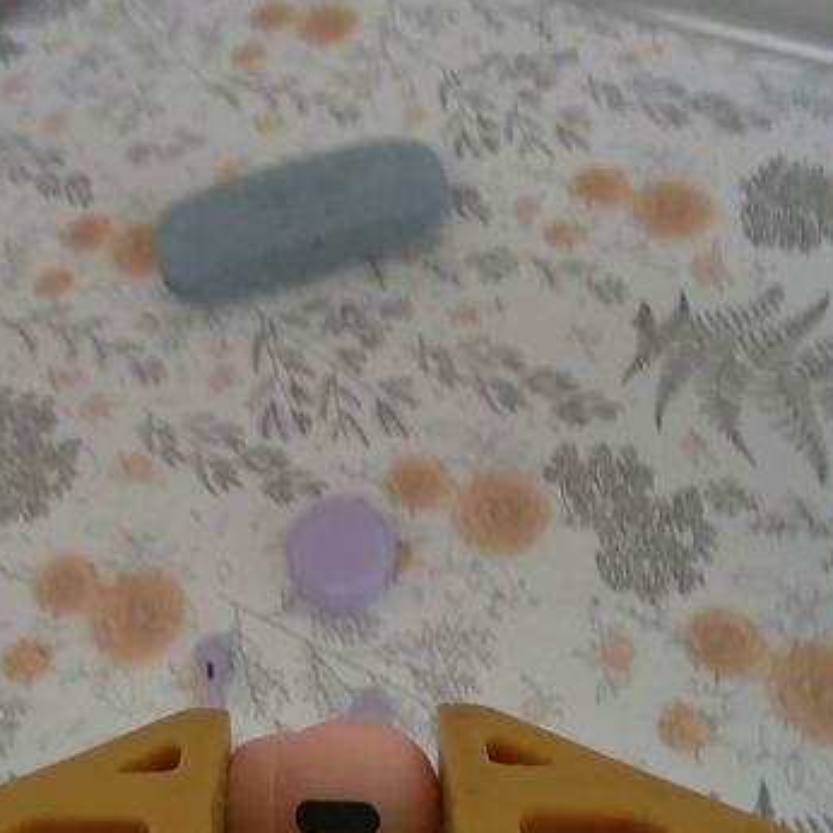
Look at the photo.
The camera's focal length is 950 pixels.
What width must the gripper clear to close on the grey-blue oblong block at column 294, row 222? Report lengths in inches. 2.5
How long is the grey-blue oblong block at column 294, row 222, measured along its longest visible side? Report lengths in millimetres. 159
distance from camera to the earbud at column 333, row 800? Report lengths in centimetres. 8.3
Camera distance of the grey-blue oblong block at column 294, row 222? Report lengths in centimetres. 49.3
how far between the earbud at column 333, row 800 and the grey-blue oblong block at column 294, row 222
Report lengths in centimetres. 43.2
